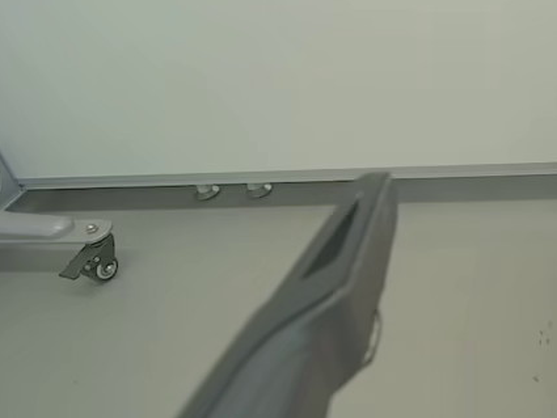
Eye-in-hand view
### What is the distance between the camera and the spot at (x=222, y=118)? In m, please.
Looks like 1.016 meters.

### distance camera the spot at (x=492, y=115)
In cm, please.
Roughly 85.5 centimeters.

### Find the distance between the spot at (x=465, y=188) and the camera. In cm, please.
101.6 centimeters.

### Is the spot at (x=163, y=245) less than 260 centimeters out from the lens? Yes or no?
Yes

